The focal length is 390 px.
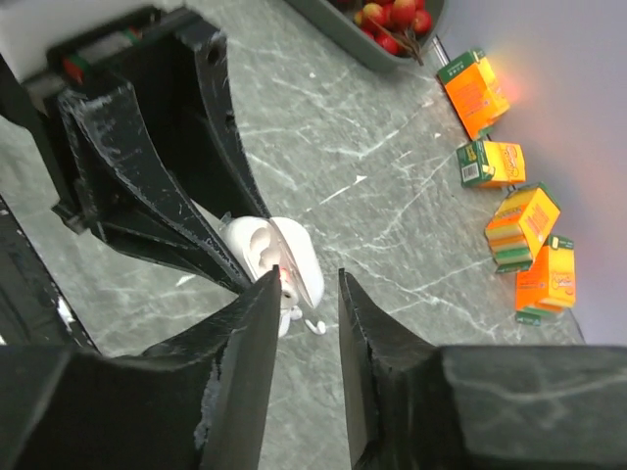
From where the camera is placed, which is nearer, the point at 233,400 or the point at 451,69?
the point at 233,400

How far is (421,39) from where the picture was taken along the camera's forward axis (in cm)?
64.7

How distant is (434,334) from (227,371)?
59.3 cm

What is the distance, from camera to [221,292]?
486 mm

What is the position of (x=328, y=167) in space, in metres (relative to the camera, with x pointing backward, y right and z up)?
(-0.585, 0.012, 0.098)

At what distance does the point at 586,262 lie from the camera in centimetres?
73.1

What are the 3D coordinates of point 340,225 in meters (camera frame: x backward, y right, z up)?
(-0.577, 0.029, 0.011)

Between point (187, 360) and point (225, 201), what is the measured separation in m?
0.15

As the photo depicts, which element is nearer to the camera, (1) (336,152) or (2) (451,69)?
(1) (336,152)

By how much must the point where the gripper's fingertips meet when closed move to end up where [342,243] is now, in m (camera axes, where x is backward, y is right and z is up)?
(-0.424, 0.037, 0.003)

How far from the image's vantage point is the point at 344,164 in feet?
1.97

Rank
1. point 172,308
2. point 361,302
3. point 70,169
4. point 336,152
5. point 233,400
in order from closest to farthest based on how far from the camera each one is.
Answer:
point 233,400
point 361,302
point 70,169
point 172,308
point 336,152

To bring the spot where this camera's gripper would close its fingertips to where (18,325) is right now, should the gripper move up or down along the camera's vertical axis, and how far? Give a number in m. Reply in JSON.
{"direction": "down", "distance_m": 0.076}

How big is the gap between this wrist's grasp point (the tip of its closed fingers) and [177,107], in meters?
0.10

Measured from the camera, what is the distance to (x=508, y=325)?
0.70m

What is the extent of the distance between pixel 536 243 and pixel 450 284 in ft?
0.54

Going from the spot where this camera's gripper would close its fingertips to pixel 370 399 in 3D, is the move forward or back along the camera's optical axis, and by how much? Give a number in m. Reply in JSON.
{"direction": "back", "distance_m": 0.083}

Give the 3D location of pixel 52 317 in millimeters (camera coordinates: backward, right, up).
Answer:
(-403, -284, -90)

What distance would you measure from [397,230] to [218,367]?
1.858 feet

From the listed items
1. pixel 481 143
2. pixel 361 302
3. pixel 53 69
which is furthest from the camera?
pixel 481 143

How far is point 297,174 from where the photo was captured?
0.56m

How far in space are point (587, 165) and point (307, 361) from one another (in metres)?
0.57

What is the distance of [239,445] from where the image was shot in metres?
0.09

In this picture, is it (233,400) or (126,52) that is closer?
(233,400)

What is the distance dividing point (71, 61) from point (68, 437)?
0.14 metres

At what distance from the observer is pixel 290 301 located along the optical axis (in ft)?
0.71

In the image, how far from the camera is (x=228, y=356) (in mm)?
81
